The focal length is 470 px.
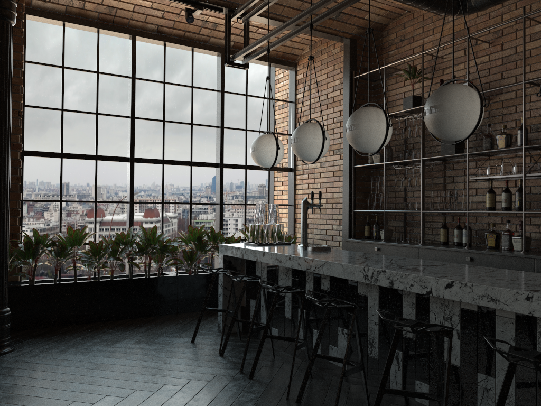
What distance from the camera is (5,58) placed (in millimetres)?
4064

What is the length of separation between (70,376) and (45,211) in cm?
252

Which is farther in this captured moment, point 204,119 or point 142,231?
point 204,119

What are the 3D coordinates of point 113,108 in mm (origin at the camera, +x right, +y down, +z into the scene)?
(-1947, -1172, 5822)

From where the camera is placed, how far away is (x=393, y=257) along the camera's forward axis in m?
3.59

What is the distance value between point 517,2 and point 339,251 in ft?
9.91

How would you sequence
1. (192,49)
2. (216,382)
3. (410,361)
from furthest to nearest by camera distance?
1. (192,49)
2. (216,382)
3. (410,361)

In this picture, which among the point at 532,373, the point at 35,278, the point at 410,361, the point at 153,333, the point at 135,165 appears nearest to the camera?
the point at 532,373

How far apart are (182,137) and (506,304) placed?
490 cm

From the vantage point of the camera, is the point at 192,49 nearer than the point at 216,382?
No

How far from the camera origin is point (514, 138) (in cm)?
456

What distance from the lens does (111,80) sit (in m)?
5.81

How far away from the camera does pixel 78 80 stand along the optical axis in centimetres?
562

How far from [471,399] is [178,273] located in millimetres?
4111

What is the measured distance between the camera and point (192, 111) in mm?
6341

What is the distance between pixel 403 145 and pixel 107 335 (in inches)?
158

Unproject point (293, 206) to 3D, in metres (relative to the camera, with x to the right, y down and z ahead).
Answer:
(0.35, 0.05, 7.10)

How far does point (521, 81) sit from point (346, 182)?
7.58 ft

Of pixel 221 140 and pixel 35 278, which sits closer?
pixel 35 278

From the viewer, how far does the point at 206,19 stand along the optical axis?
5967 mm

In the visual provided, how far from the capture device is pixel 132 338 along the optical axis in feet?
14.9

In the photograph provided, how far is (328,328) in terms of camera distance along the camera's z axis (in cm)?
358

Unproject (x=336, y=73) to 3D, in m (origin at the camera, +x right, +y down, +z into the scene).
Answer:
(0.89, -1.75, 6.31)
